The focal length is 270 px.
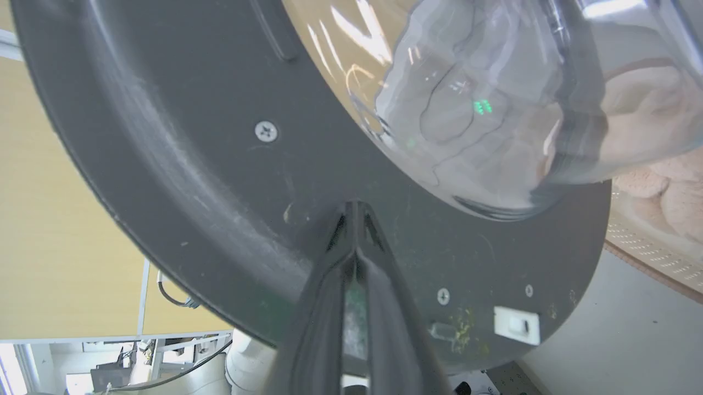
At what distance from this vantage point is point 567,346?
485 mm

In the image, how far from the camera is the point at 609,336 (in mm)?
432

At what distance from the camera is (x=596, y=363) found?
437 millimetres

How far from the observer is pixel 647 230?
1.251ft

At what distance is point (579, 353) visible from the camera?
18.25 inches

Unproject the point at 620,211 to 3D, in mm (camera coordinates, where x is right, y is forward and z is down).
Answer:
(433, 415, 28)

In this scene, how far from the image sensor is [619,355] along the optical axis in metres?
0.414

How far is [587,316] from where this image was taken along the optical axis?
18.29 inches

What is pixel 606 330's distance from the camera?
43.7cm

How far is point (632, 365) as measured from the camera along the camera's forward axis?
39.6cm
